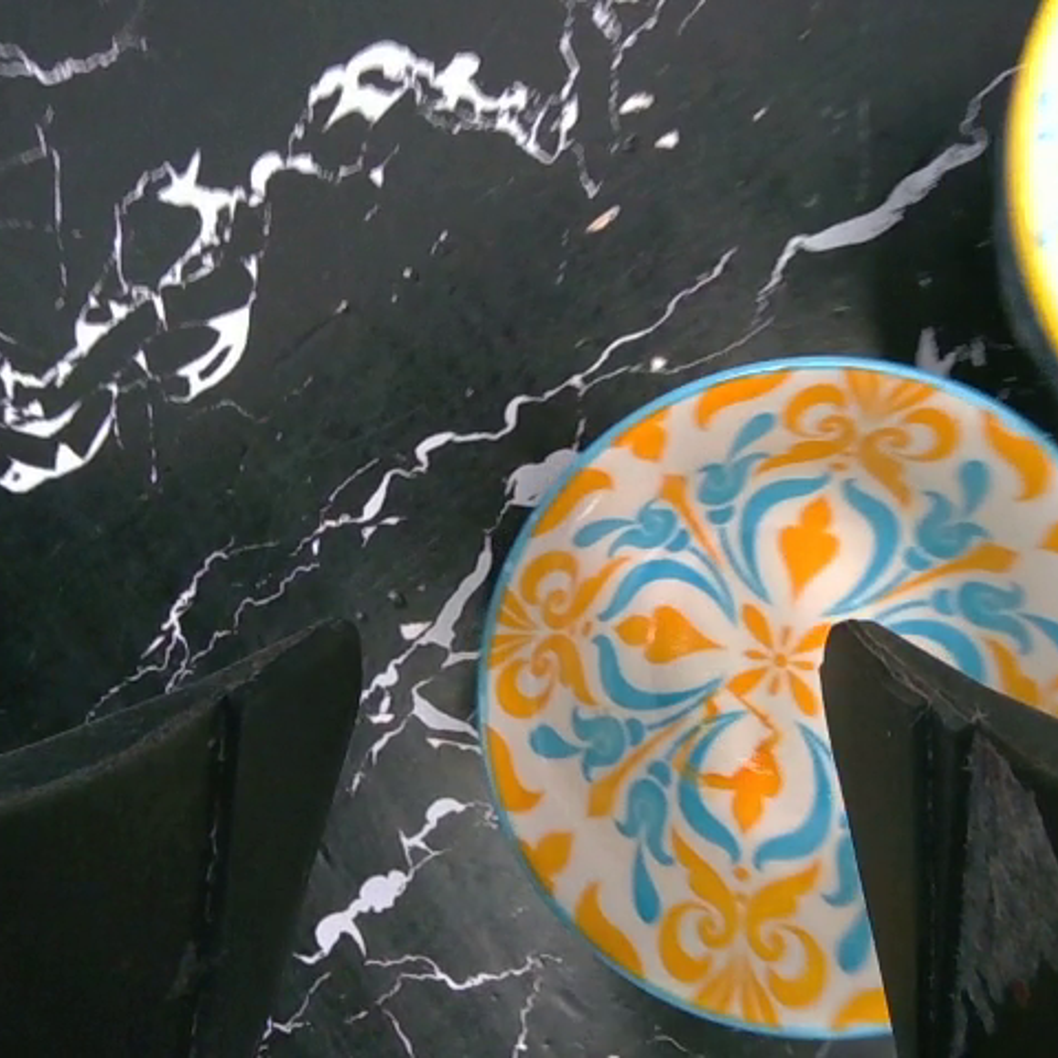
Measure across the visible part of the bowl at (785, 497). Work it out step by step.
True size ≈ 12.0 cm
Edge pixels: (563, 920), (1035, 432)
Apparent size = √((1035 − 563)² + (920 − 432)²) = 679 px
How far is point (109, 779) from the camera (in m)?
0.077
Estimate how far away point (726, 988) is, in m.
0.157
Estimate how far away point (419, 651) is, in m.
0.212
